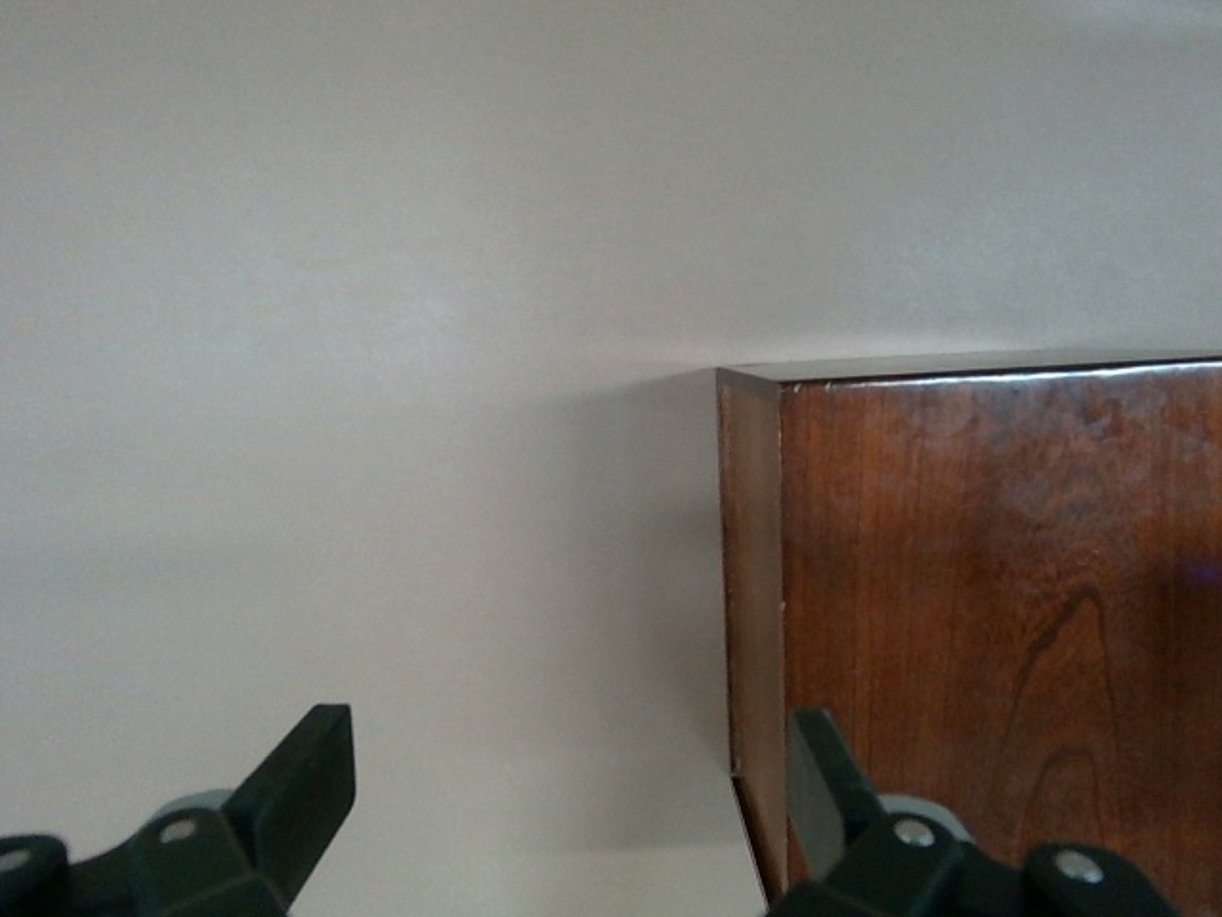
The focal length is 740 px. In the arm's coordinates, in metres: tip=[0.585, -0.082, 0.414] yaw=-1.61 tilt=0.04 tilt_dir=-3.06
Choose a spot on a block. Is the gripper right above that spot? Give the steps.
Block: pixel (974, 539)
Where the gripper would land: (601, 476)
Gap right in the image ≈ 0.192 m
Gap up in the image ≈ -0.005 m
Image right, in the arm's axes = (cos(yaw), sin(yaw)) = (cos(-1.61), sin(-1.61)) = (-0.039, -0.999)
Image up, in the arm's axes = (-sin(yaw), cos(yaw)) = (0.999, -0.039)
Move = gap right · image right + gap up · image up = 0.192 · (-0.039, -0.999) + (-0.005) · (0.999, -0.039) = (-0.012, -0.192) m
New position = tip + move = (0.585, -0.082) + (-0.012, -0.192) = (0.573, -0.274) m
Distance to move = √((-0.012)² + (-0.192)²) = 0.192 m
Lined up (within 0.02 m)? 0.192 ≥ 0.02, so no
